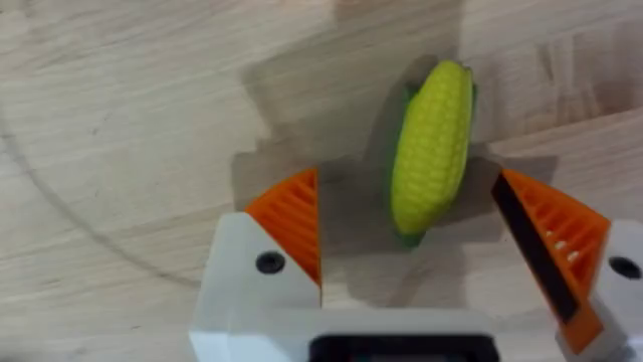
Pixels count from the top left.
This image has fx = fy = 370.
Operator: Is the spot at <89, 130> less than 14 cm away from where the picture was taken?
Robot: no
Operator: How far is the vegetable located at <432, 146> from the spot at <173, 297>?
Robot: ~17.7 cm
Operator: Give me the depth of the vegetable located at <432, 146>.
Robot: It's roughly 15.8 cm from the lens.
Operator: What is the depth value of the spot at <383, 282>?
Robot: About 22.8 cm.
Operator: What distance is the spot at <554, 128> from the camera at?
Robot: I'd say 19.7 cm.
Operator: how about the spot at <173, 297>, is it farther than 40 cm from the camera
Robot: no
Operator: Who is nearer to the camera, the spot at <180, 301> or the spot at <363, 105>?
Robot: Looks like the spot at <363, 105>.
